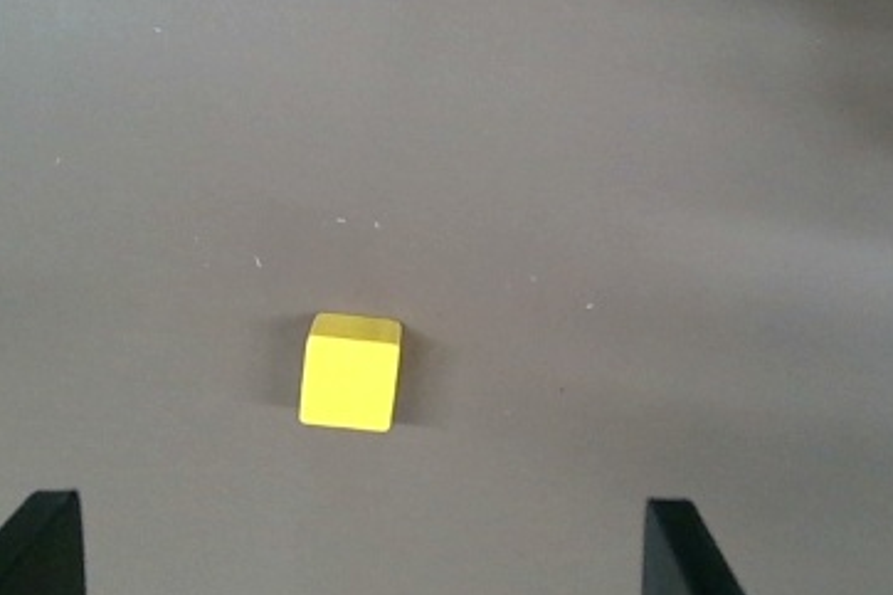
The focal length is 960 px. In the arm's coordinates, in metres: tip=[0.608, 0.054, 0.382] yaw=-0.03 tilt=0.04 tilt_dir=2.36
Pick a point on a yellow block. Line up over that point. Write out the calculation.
Yellow block: at (356, 354)
Spot straight below the gripper: (432, 220)
Gap right in the picture ≈ -0.038 m
Gap up in the picture ≈ -0.063 m
Picture right, in the arm's axes = (cos(yaw), sin(yaw)) = (cos(-0.03), sin(-0.03)) = (1.000, -0.030)
Picture up, in the arm's axes = (-sin(yaw), cos(yaw)) = (0.030, 1.000)
Move = gap right × picture right + gap up × picture up = -0.038 × (1.000, -0.030) + (-0.063) × (0.030, 1.000) = (-0.040, -0.062) m
Target = tip + move = (0.608, 0.054) + (-0.040, -0.062) = (0.568, -0.008) m
Distance to move = √((-0.040)² + (-0.062)²) = 0.074 m
Lined up before moving (within 0.02 m)? 0.074 ≥ 0.02, so no
